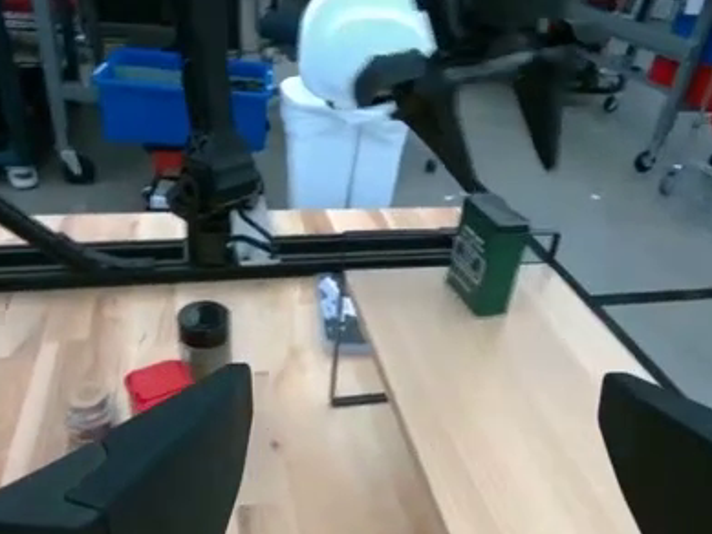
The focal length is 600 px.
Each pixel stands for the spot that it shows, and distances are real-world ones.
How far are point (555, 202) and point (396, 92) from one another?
270.4cm

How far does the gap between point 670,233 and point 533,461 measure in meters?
2.740

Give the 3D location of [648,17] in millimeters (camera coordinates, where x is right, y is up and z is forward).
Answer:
(1764, 1501, 3561)

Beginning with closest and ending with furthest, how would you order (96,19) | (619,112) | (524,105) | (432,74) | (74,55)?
(432,74), (524,105), (74,55), (96,19), (619,112)

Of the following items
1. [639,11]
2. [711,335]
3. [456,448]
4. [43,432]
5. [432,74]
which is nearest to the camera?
[456,448]

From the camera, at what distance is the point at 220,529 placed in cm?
9.0

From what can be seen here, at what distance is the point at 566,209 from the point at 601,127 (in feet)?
5.061

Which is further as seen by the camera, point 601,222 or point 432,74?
point 601,222

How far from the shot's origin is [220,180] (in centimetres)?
64.8

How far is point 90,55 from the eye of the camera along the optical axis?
111.28 inches

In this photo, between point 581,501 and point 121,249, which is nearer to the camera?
point 581,501

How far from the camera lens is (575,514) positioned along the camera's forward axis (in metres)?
0.313

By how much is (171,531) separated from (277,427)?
0.485 m

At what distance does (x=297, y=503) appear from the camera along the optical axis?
1.555 feet

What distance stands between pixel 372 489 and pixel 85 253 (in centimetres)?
42.6

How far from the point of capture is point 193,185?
0.655 m

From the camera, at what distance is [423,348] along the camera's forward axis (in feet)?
1.404

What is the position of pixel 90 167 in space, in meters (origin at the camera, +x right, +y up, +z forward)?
(-1.129, 0.423, 2.581)

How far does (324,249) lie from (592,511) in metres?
0.531

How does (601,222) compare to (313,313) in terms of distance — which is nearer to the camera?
(313,313)

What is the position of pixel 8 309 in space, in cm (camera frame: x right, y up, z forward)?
(-37.8, -4.7, 65.3)

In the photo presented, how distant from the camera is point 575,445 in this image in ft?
1.172

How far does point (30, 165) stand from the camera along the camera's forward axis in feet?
7.987
